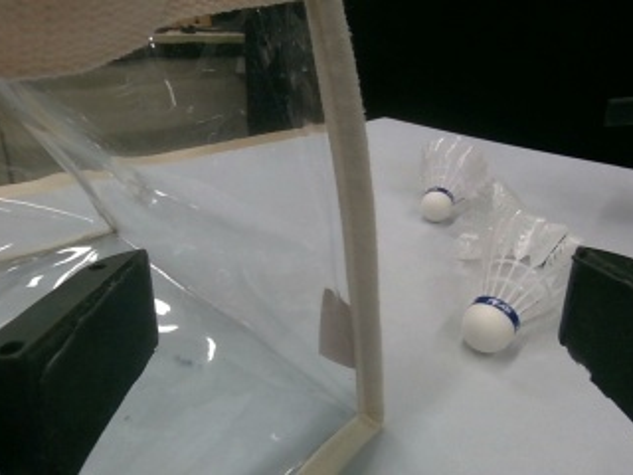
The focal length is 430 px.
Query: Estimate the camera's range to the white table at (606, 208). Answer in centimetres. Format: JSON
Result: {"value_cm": 40.9}
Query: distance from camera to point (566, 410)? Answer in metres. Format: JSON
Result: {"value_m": 0.193}
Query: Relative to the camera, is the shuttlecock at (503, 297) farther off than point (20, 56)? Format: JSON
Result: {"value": true}
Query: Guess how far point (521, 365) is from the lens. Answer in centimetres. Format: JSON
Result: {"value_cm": 21.8}
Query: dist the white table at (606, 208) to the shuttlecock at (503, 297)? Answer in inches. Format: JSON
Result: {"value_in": 10.4}
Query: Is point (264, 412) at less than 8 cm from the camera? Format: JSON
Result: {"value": false}
